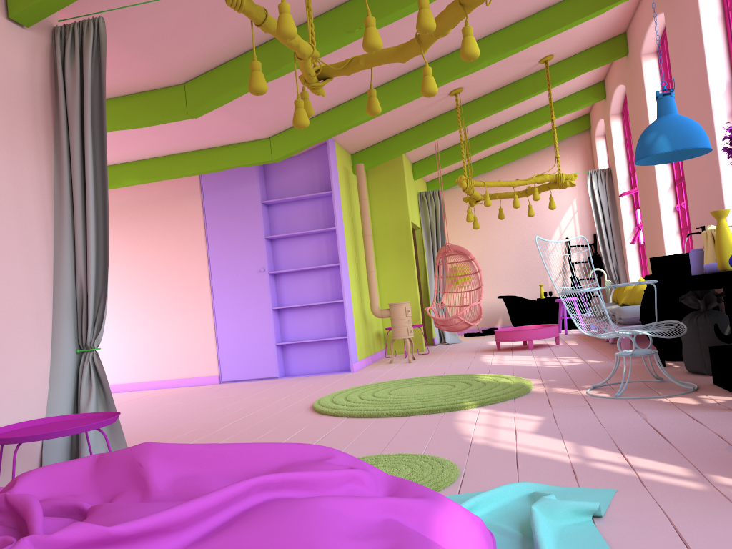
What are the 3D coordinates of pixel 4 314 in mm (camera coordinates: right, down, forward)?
(-1888, 169, 3312)

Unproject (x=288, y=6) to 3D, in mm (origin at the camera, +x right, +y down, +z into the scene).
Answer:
(-368, -1308, 3008)

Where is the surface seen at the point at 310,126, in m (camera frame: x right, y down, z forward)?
(-0.65, -1.81, 7.40)

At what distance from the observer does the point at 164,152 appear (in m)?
7.66

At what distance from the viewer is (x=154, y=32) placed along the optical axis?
15.3ft

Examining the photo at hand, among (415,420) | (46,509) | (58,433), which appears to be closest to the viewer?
(46,509)

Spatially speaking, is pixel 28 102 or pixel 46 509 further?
pixel 28 102

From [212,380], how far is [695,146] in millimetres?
6350

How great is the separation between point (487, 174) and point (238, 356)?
7.07 metres

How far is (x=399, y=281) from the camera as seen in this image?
1017cm

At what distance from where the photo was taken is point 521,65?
8312mm

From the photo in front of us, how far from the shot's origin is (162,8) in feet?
14.5

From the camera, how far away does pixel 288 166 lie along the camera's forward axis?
855cm

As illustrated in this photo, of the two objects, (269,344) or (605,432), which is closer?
(605,432)

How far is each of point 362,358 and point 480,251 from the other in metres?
5.37

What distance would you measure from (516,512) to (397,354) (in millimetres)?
7772

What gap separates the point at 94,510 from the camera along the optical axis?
161cm

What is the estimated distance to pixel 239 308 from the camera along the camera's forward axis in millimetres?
8404

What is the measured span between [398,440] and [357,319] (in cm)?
477

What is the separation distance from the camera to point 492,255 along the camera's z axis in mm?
13058

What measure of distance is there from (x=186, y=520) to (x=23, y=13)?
335 centimetres

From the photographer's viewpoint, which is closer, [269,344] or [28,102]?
[28,102]

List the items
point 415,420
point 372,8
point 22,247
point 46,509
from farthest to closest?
point 372,8
point 415,420
point 22,247
point 46,509
